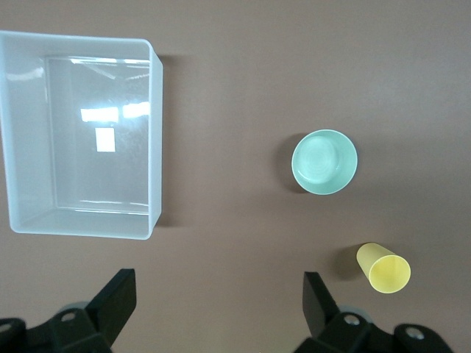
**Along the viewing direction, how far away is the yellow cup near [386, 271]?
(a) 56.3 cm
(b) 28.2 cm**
a

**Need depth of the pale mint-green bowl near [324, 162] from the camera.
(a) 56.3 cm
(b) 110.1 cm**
a

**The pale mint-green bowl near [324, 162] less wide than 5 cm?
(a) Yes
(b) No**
b

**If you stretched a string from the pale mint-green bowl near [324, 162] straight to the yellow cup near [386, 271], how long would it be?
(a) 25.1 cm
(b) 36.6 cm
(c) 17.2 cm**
a

